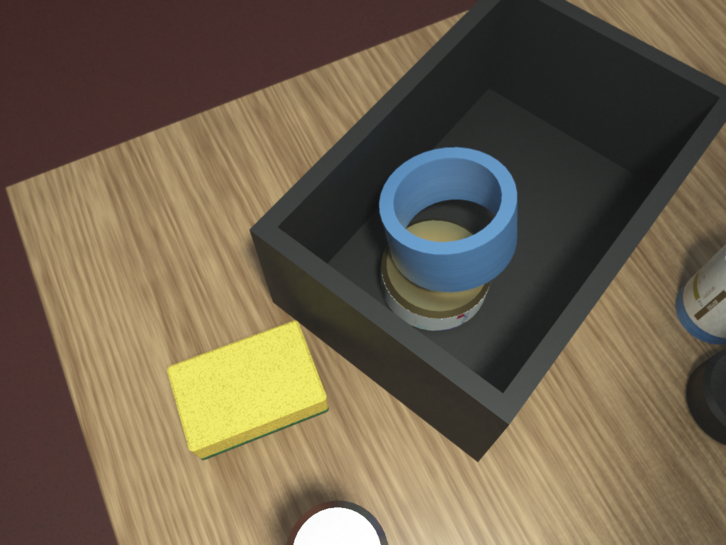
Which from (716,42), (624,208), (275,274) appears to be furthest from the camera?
(716,42)

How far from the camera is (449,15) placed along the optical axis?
1601 millimetres

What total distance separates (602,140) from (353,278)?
249 millimetres

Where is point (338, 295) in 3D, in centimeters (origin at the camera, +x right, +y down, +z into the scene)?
(-1.5, 1.4, 41.4)

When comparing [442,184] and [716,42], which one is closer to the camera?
[442,184]

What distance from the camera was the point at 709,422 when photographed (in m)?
0.480

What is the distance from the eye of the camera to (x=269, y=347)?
48.8 cm

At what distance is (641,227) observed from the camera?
1.421 ft

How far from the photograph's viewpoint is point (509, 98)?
2.045ft

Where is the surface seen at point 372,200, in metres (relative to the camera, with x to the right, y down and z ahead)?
(0.008, -0.059, 0.553)

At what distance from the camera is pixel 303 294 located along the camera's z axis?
0.465 meters

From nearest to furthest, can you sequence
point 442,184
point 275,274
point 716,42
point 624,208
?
point 275,274 → point 442,184 → point 624,208 → point 716,42

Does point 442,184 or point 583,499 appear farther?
point 442,184

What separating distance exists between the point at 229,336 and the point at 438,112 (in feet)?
0.816

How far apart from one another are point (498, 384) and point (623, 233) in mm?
149

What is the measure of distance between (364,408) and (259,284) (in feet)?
0.437

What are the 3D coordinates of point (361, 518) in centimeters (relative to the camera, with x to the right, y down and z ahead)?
(-0.1, 12.6, 34.5)

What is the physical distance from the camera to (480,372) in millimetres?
514

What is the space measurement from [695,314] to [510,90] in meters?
0.251

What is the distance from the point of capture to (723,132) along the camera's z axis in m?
0.612

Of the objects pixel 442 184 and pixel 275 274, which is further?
pixel 442 184

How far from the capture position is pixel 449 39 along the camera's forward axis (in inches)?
19.80

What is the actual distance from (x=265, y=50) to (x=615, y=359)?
1.259 meters
